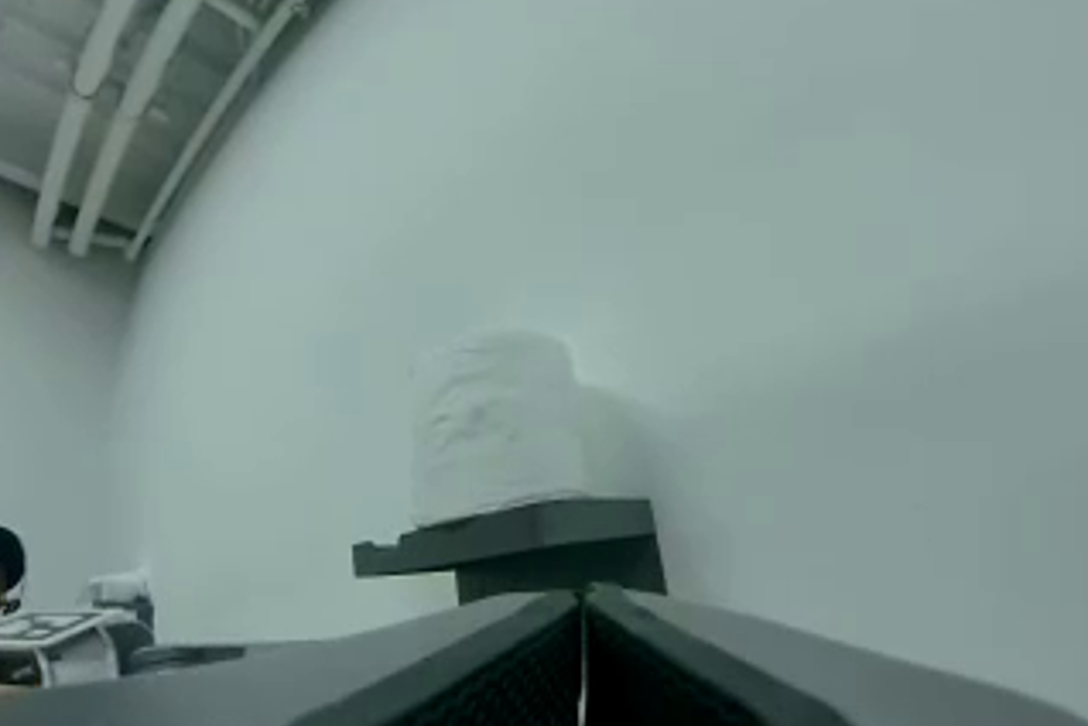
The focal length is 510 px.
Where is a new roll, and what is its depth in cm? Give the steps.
Location: (501, 433)
Endpoints: (414, 437), (583, 408)
Size in pixels = sqrt((583 - 414)**2 + (437 - 408)**2) = 171 px
True size ~ 9.5 cm
Distance = focal length * true size / size in pixels = 510 * 9.5 / 171 = 28.3 cm
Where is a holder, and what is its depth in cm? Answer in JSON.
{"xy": [514, 549], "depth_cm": 22.6}
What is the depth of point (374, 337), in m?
0.52
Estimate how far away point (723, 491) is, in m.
0.28
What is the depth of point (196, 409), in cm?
84.7
